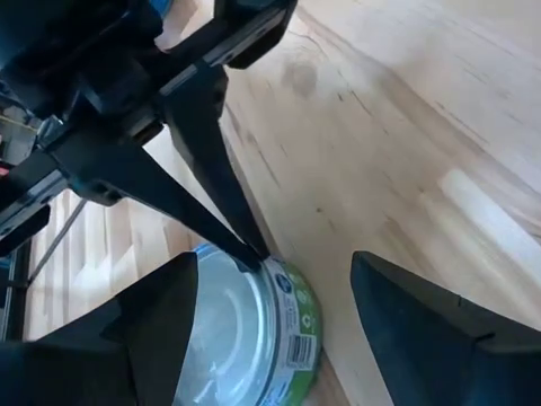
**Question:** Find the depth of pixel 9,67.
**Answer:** 109 millimetres

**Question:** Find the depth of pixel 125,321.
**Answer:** 62 millimetres

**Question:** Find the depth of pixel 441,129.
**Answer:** 153 millimetres

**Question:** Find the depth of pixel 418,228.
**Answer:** 148 millimetres

